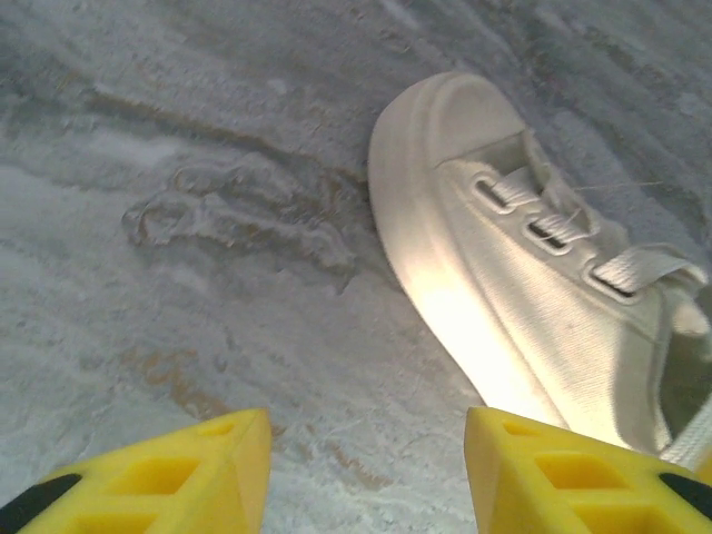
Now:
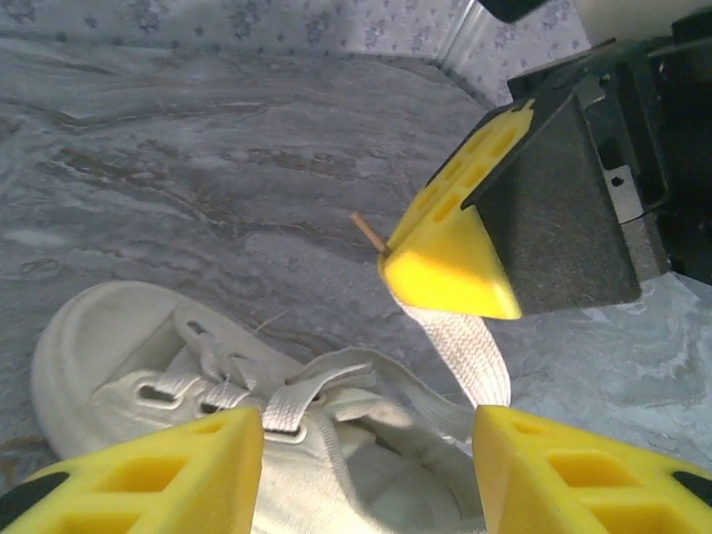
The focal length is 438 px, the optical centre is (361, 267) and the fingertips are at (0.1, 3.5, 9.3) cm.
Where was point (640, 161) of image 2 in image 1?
out of view
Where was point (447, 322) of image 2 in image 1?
out of view
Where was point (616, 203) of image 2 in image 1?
out of view
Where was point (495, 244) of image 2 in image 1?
out of view
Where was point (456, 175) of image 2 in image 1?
out of view
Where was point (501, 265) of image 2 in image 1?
out of view
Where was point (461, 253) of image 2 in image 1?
out of view
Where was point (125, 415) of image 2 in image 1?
[458, 196]
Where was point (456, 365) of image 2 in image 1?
out of view
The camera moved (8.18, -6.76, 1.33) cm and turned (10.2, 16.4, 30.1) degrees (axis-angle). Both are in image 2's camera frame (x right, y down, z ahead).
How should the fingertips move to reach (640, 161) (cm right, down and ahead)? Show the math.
Same point in image 1: out of view, so can't triangulate
Estimated depth ~ 11.6 cm
Right of the camera = (x - centre x) * depth / focal length = (640 - 361) * 11.6 / 438 = 7.4 cm
Down from the camera = (y - centre y) * depth / focal length = (161 - 267) * 11.6 / 438 = -2.8 cm
Offset = (right, down, depth) - fingertips = (7.4, -2.8, 11.6) - (0.1, 3.5, 9.3) = (7.3, -6.3, 2.3) cm
If I closed now, would that point be between the fingertips? no
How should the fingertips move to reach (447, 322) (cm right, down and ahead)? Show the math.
Same point in image 1: out of view, so can't triangulate
Estimated depth ~ 14.1 cm
Right of the camera = (x - centre x) * depth / focal length = (447 - 361) * 14.1 / 438 = 2.8 cm
Down from the camera = (y - centre y) * depth / focal length = (322 - 267) * 14.1 / 438 = 1.8 cm
Offset = (right, down, depth) - fingertips = (2.8, 1.8, 14.1) - (0.1, 3.5, 9.3) = (2.7, -1.7, 4.8) cm
If I closed now, would that point be between the fingertips? no
